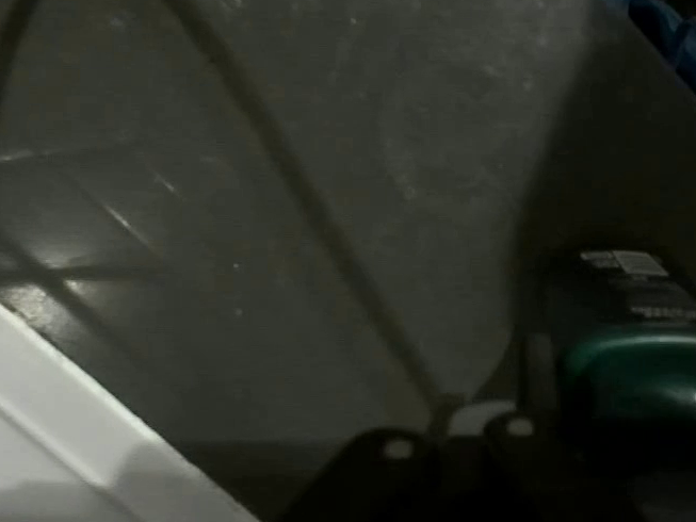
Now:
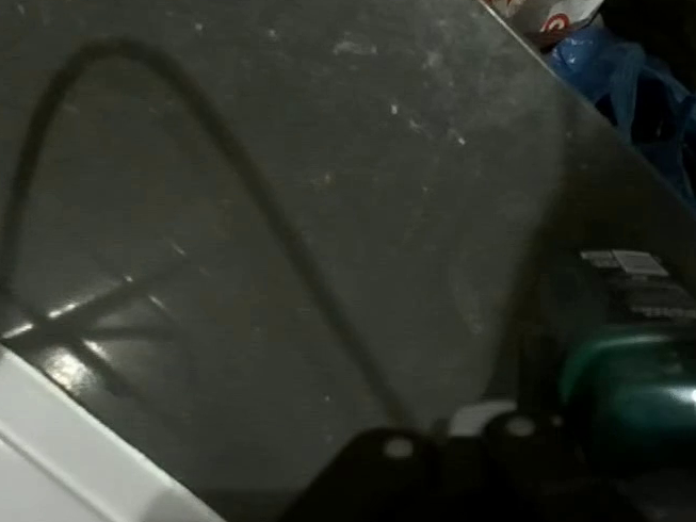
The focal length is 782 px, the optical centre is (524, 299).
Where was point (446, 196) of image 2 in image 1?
[377, 31]
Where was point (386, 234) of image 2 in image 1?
[307, 74]
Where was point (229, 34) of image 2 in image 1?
out of view
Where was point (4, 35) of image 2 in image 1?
out of view
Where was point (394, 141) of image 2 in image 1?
out of view
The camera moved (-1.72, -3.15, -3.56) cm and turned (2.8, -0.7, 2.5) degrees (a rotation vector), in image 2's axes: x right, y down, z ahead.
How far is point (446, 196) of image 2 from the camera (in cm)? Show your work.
Same point in image 1: (377, 31)
Lens distortion: small
Without the rotation = (377, 31) rotated by (-2.8, 0.7, -2.5) degrees = (378, 80)
Shift in y = 80 - 196 = -116 px
Pixels from centre = 80 - 299 = -219 px
Depth = (focal length * move down - pixels from centre * move ahead) / shift = (782 * (-3.15) - (-219) * (-3.56)) / (-116) = (-2463.3 - 779.64) / (-116) = -3242.94 / (-116) = 28.0 cm
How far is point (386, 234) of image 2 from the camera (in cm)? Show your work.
Same point in image 1: (307, 74)
Lens distortion: small
Without the rotation = (307, 74) rotated by (-2.8, 0.7, -2.5) degrees = (311, 125)
Shift in y = 125 - 234 = -109 px
Pixels from centre = 125 - 299 = -174 px
Depth = (focal length * move down - pixels from centre * move ahead) / shift = (782 * (-3.15) - (-174) * (-3.56)) / (-109) = (-2463.3 - 619.44) / (-109) = -3082.74 / (-109) = 28.3 cm
